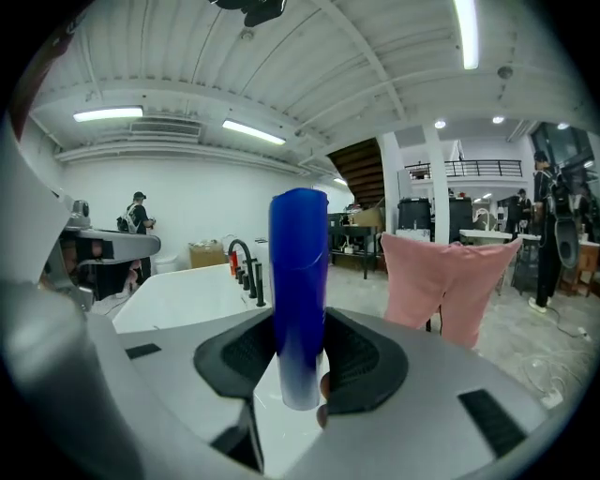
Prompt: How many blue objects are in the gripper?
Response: Just one

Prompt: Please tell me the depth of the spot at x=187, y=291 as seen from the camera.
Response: 0.98m.

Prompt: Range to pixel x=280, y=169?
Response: 3.80m.

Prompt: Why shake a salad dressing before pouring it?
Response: Shaking mixes the oil and vinegar, which separate when left standing.

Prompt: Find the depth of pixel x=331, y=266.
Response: 2.86m.

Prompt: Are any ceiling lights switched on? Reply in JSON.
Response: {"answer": true}

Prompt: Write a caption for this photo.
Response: A gripper holds a blue cylindrical object in a bright white workshop, with pink pants hanging nearby.

